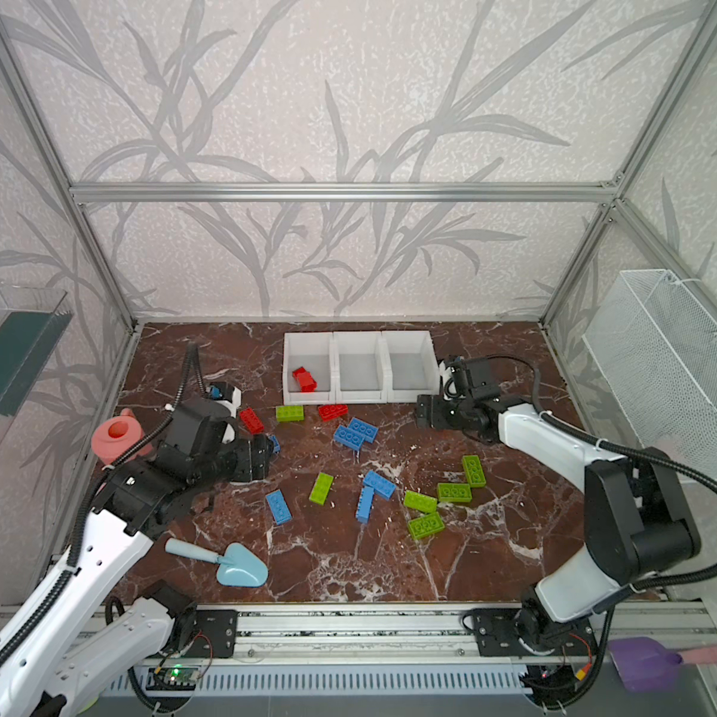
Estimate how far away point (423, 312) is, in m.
1.269
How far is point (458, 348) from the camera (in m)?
1.173
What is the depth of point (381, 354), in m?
1.057
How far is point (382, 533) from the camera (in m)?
0.864
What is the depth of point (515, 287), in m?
1.200
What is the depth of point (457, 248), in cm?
110.5
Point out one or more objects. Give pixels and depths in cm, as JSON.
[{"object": "red lego below bins", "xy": [330, 413], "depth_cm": 102.1}, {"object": "green lego upright", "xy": [476, 478], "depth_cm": 91.6}, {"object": "green lego right flat", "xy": [447, 491], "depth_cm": 89.6}, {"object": "blue lego", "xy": [276, 503], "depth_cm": 89.8}, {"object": "green lego", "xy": [318, 494], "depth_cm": 90.8}, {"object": "blue lego upright", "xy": [365, 506], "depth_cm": 87.1}]
